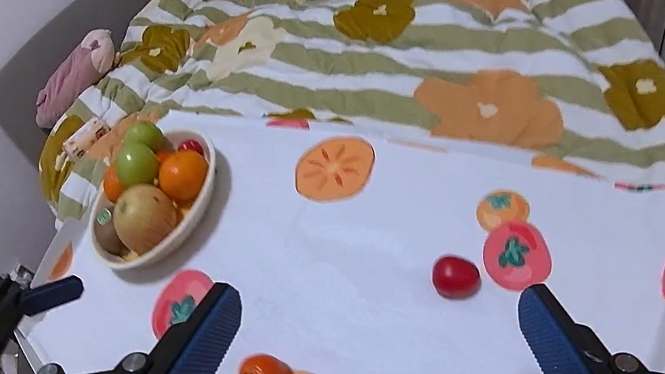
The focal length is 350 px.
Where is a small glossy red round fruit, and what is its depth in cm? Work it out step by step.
Location: (456, 278)
Endpoints: (432, 277), (480, 277)
Size in pixels = 480 - 432 = 48 px
Actual size: about 3.5 cm
Depth = focal length * actual size / size in pixels = 350 * 3.5 / 48 = 25.5 cm
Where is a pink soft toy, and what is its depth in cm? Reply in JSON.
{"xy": [90, 58], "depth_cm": 80.4}
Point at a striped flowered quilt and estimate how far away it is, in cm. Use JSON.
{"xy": [545, 68], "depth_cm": 61.9}
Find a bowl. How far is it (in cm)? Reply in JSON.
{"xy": [179, 234], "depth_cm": 29.5}
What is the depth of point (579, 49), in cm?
71.0
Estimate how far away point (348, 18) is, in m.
0.891
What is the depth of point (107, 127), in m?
0.808
